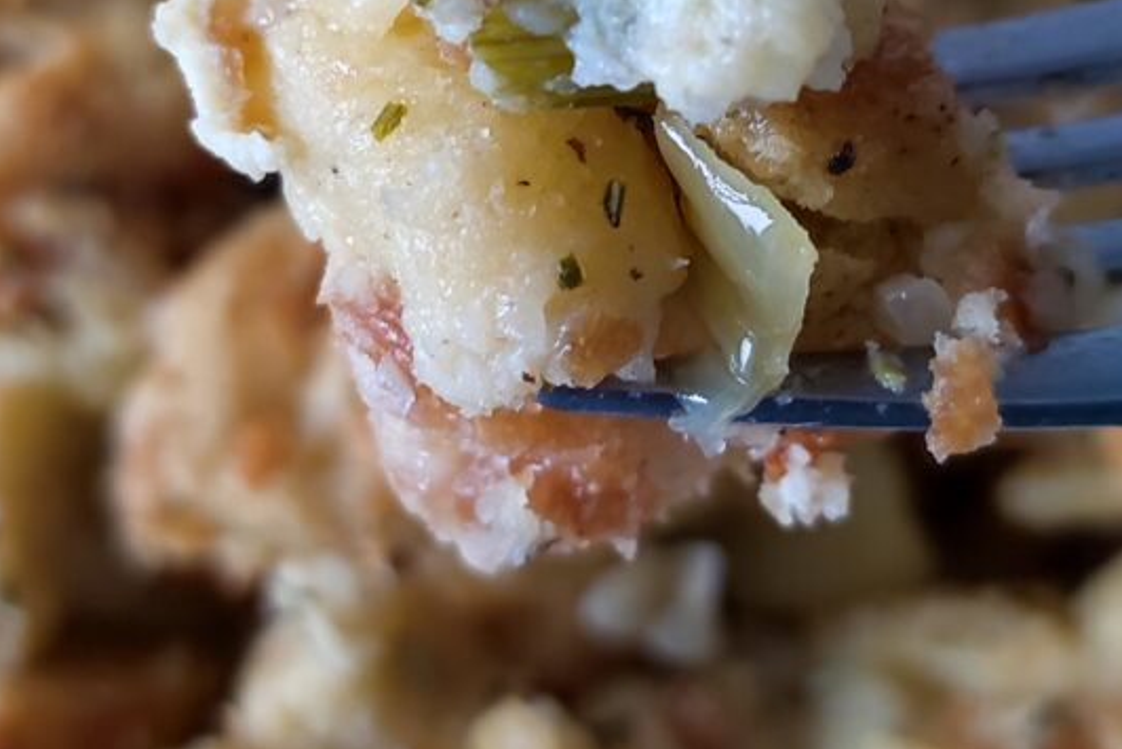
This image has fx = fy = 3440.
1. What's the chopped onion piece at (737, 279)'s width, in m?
0.005 metres.
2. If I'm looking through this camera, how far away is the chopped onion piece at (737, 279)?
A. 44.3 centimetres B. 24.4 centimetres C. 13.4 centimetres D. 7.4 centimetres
C
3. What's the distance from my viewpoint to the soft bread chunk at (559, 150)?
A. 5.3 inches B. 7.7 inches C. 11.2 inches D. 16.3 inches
A
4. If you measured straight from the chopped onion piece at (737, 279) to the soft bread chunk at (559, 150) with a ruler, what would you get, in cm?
0.9 centimetres.
